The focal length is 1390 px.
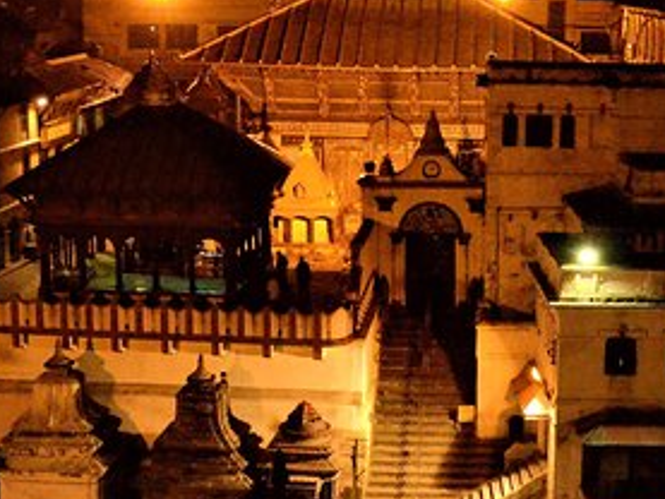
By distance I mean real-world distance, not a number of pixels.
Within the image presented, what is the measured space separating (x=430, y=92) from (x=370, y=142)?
8.57 ft

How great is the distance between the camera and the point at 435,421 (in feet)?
123

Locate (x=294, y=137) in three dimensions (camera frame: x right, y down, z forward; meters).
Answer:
(-1.28, -3.72, 46.36)

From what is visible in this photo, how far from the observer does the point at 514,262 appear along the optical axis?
133 feet

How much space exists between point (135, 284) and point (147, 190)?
3289 mm

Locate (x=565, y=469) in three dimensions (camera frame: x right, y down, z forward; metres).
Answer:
(5.47, 5.16, 32.57)

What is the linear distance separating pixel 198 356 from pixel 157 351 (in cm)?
113

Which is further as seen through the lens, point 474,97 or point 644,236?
point 474,97

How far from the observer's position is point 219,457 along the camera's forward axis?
109 feet

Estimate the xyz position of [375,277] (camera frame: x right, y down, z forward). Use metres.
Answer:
(1.29, 0.82, 41.49)

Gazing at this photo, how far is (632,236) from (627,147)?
20.1 feet

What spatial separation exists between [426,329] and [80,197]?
36.7ft

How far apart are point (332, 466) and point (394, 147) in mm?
14663

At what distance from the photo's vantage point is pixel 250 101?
46.6 meters

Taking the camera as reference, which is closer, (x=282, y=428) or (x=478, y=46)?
(x=282, y=428)

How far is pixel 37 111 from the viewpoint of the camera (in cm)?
4888

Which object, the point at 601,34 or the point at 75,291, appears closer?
the point at 75,291

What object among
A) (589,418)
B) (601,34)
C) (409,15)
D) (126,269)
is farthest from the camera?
(601,34)

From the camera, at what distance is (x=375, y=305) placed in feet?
131

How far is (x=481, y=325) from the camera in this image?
3640 cm

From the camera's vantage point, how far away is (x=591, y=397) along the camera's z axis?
32568 millimetres

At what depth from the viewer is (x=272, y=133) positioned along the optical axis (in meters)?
46.4

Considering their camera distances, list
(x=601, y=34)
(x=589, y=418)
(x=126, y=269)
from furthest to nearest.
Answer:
(x=601, y=34)
(x=126, y=269)
(x=589, y=418)
